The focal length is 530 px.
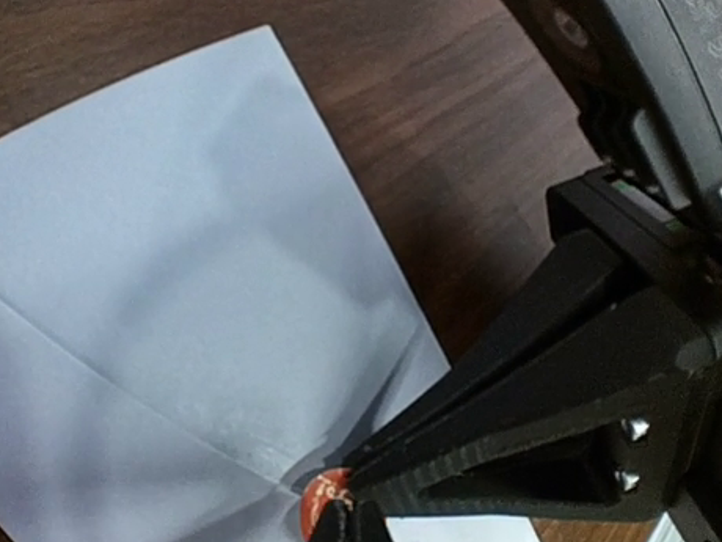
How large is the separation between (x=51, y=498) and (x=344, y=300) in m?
0.080

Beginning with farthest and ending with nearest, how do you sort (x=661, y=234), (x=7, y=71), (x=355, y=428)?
(x=355, y=428), (x=661, y=234), (x=7, y=71)

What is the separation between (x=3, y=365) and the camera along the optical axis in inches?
3.23

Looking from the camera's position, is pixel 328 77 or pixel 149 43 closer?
pixel 149 43

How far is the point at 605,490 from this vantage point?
0.113 m

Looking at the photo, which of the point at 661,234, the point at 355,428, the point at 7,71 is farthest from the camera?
the point at 355,428

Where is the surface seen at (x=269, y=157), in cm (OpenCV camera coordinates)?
(-2.1, -2.6, 11.8)

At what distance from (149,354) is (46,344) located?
0.021 metres

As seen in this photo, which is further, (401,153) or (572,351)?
(401,153)

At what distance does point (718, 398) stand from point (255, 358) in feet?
0.321

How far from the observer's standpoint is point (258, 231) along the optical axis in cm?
11.5

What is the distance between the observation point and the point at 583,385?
3.59 inches

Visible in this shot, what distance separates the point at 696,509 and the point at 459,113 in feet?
0.426

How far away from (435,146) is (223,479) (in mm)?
106

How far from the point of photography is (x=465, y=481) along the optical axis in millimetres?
118

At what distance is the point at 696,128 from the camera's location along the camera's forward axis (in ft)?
0.198

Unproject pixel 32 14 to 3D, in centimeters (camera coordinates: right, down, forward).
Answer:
(-6.9, -5.3, 8.7)

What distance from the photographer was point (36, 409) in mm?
85

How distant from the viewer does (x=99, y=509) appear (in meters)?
0.089

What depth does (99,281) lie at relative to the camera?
0.309 feet

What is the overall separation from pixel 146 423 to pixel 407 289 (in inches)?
2.90

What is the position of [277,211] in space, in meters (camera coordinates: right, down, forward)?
(-0.019, -0.014, 0.119)
